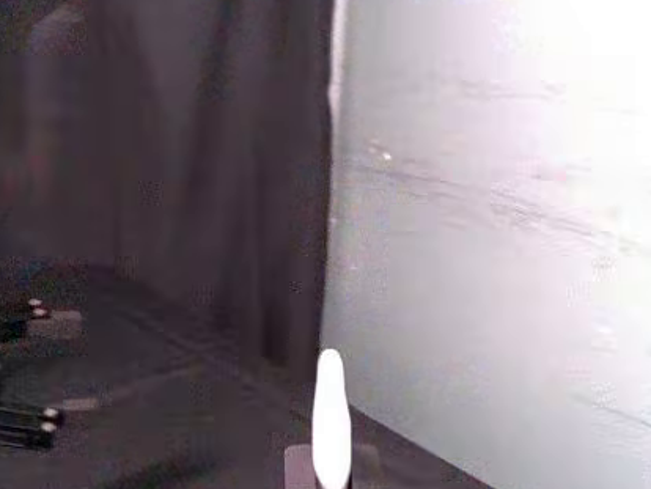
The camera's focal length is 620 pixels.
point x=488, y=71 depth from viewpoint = 29.4 inches
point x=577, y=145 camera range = 27.3 inches
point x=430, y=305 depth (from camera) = 33.8 inches
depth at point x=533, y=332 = 30.0 inches
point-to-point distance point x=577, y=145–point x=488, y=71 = 5.5 inches
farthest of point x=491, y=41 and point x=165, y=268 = point x=165, y=268
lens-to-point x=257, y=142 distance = 34.9 inches
